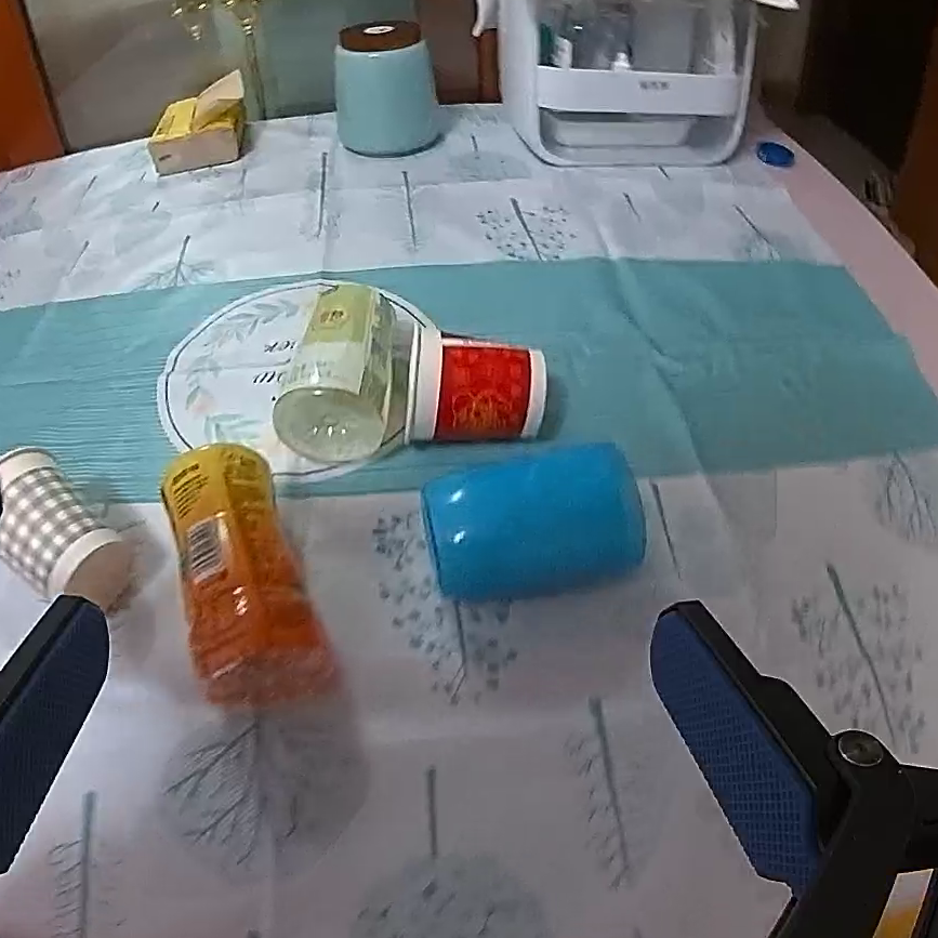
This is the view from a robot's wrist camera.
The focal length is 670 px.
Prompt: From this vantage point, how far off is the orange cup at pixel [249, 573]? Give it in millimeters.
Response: 300mm

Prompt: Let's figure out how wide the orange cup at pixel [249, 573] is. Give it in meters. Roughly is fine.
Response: 0.06m

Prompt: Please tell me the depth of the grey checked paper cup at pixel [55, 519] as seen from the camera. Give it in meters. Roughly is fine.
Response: 0.33m

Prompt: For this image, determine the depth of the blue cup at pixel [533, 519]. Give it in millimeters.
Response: 312mm

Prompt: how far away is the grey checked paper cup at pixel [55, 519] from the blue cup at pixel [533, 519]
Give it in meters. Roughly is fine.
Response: 0.25m

